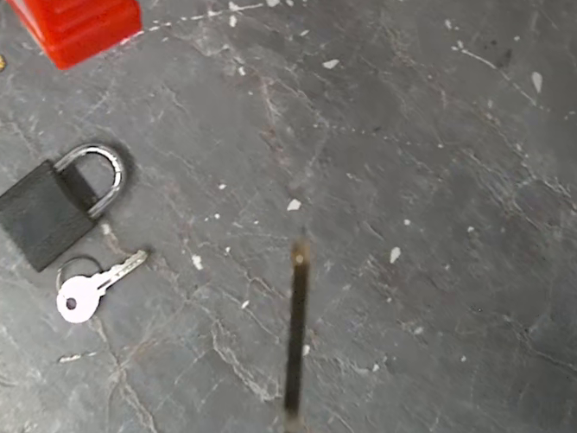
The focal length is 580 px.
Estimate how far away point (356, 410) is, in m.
0.256
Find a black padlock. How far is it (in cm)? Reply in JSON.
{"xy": [43, 216], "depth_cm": 22.9}
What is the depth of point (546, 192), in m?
0.278
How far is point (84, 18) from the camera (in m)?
0.113
